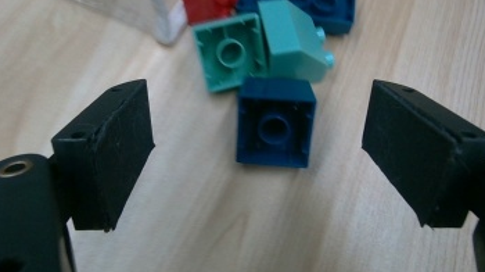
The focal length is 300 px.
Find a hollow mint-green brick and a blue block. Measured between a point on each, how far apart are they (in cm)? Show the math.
Hollow mint-green brick: at (301, 60), depth ≈ 13.7 cm
Blue block: at (276, 99), depth ≈ 12.0 cm
Difference across the image ≈ 2.3 cm
Depth difference = 13.7 - 12.0 = 1.7 cm
Total distance = sqrt(difference across the image^2 + depth difference^2) = sqrt(2.3^2 + 1.7^2) = 2.9 cm
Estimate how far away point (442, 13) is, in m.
0.177
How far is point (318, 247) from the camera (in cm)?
12.5
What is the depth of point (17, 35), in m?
0.185
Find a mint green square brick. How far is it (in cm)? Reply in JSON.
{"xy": [229, 38], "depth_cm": 14.9}
